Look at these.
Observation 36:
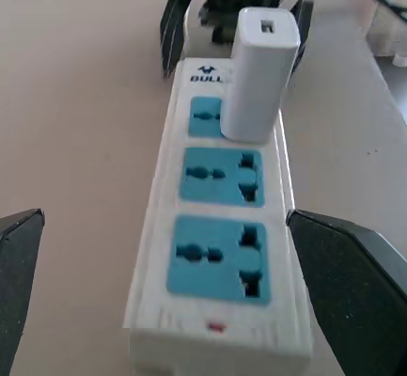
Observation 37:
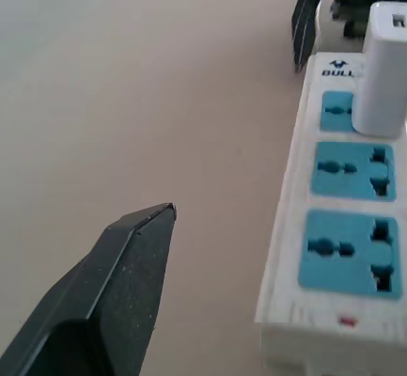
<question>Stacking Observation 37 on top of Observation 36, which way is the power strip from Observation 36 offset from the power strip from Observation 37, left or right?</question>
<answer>Left.</answer>
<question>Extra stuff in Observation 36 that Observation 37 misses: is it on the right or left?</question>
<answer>Right.</answer>
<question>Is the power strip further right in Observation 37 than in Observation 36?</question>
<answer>Yes.</answer>
